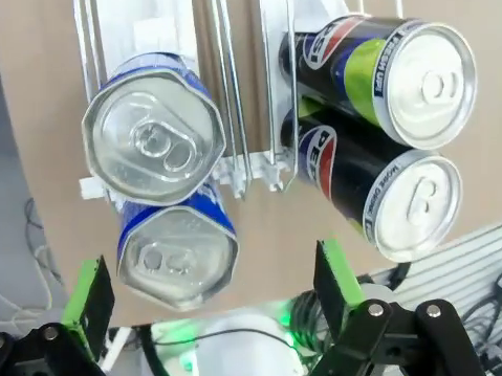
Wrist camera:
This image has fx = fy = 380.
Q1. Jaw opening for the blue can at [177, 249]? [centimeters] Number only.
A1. 5.0

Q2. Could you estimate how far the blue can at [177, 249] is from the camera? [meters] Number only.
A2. 0.150

